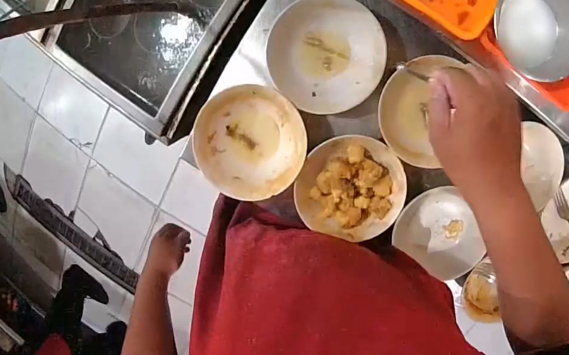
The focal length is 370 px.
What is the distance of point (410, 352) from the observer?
255mm

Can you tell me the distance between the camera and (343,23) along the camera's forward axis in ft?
1.53

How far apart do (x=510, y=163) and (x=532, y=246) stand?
0.09m

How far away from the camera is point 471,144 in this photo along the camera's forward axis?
0.928 ft

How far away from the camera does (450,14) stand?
0.37 m

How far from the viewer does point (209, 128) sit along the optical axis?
50.8 centimetres

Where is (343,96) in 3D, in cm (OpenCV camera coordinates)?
(7.8, -10.9, 47.7)

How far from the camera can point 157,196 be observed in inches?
59.55

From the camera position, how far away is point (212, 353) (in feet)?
0.99

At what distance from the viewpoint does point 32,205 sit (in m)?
1.61

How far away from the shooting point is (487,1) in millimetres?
362

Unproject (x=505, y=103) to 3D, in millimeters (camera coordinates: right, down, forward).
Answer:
(187, -61, 267)

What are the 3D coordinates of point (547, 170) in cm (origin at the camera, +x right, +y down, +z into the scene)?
(41.2, -0.2, 47.4)
